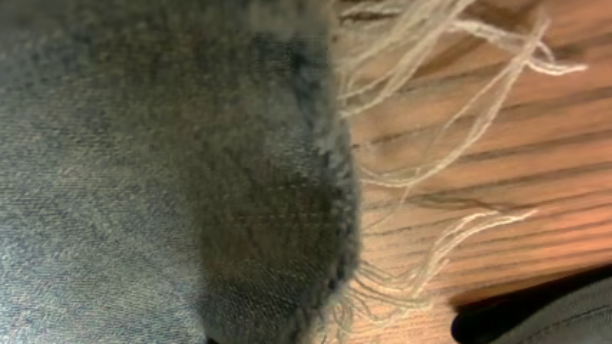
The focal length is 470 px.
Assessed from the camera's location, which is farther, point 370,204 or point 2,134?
point 370,204

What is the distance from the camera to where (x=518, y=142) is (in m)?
0.08

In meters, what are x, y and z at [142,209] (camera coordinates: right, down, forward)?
(-0.026, 0.006, 0.071)

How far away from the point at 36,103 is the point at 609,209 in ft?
0.32

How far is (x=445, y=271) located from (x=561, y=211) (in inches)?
1.04

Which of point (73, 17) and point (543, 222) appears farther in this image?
point (543, 222)

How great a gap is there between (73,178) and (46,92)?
0.60 inches

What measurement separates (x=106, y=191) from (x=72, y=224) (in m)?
0.01

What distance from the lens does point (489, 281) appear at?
0.369 feet

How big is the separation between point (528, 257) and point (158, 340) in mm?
80

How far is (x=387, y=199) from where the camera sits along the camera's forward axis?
8.3 cm

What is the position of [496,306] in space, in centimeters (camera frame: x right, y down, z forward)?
(4.7, 3.4, 12.2)

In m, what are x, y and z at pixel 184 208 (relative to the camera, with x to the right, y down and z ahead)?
(-0.019, 0.006, 0.072)

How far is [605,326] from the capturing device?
13.1 cm

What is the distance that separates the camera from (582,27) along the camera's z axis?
0.06 m

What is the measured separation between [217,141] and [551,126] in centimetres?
4.9

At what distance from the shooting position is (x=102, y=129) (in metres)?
0.06

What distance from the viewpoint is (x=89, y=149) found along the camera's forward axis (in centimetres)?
6.2

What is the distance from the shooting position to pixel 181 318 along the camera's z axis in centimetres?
8.8

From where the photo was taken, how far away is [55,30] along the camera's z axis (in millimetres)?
49

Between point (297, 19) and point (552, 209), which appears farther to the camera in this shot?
point (552, 209)
